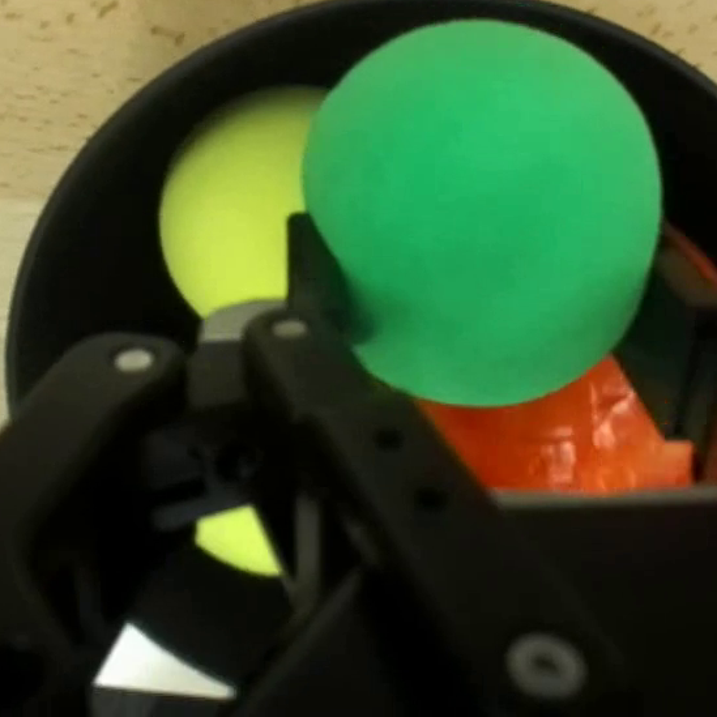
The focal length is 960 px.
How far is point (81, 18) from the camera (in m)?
0.245
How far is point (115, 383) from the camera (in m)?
0.111
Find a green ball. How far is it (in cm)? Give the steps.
Position in the image: (478, 163)
Edge pixels: (429, 27), (553, 390)
Apparent size = √((553 - 429)² + (390 - 27)²) = 384 px
True size ≈ 6.1 cm
Depth = focal length × true size / apparent size = 960 × 6.1 / 384 = 15.2 cm
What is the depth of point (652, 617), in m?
0.080
